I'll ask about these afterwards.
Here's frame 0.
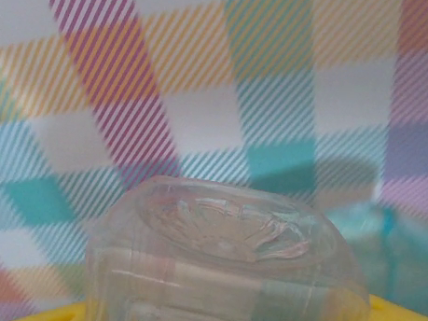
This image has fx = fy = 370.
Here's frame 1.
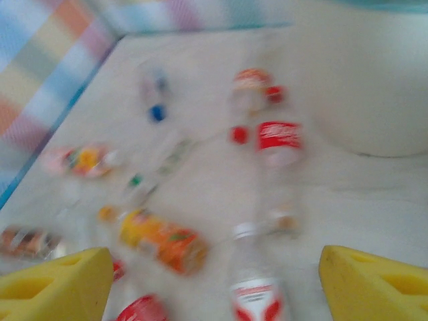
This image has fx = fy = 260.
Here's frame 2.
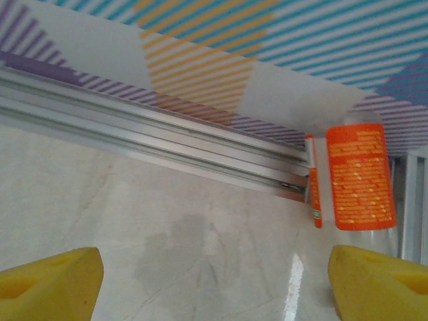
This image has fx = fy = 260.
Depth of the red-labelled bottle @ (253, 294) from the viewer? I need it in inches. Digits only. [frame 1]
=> 11.2
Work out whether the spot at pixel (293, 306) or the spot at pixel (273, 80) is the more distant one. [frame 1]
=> spot at pixel (273, 80)
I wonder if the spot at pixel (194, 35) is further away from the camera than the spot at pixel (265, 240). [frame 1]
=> Yes
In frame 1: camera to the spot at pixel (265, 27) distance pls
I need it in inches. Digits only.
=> 23.2
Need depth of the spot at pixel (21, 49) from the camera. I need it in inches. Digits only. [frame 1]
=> 26.4
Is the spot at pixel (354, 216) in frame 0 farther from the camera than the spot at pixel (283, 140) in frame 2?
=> Yes
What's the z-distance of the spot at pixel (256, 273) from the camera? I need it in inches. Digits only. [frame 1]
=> 11.8
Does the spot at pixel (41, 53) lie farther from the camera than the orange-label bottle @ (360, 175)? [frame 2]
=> Yes
